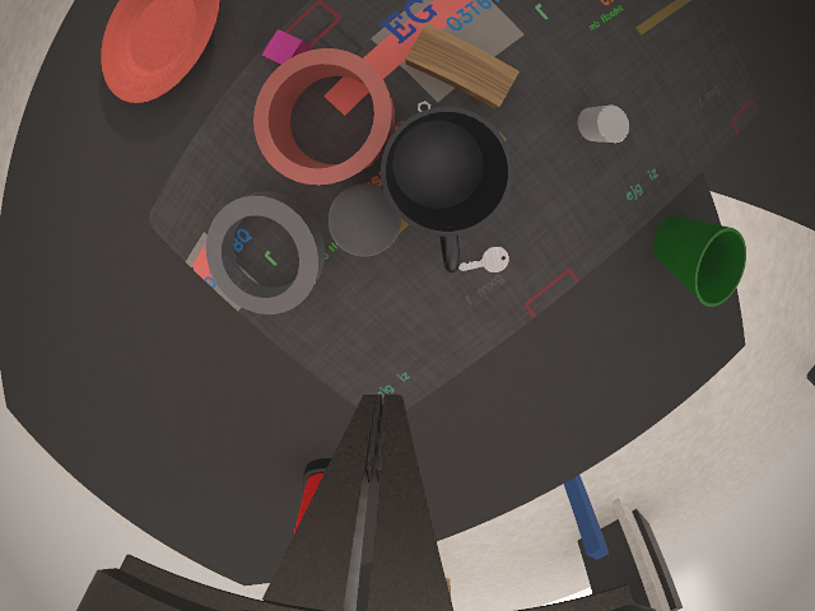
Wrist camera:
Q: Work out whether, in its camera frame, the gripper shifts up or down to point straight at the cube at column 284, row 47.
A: Up.
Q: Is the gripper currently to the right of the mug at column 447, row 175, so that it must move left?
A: No.
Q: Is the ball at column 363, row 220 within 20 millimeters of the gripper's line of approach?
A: No.
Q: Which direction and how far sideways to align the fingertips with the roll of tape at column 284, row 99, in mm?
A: 87 millimeters left.
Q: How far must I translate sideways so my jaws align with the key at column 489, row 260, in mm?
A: 78 millimeters right.
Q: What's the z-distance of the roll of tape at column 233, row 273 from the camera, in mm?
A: 296 millimeters.
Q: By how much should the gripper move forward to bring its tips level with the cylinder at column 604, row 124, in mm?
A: 158 millimeters.
